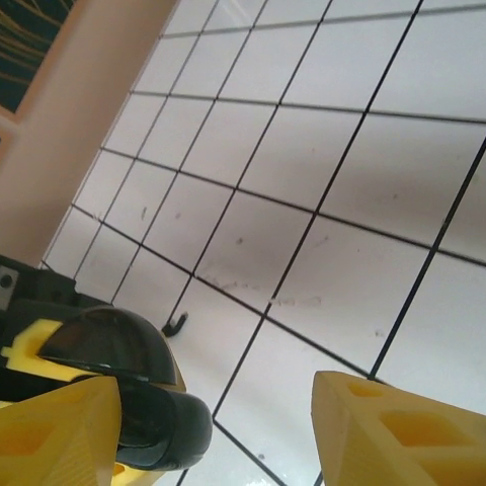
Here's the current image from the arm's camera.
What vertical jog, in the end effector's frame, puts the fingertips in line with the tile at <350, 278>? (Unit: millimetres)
Move 88mm down.

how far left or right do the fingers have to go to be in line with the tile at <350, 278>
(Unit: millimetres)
110mm to the right, roughly.

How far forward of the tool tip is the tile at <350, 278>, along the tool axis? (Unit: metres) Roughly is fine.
0.20m from the fingertips.

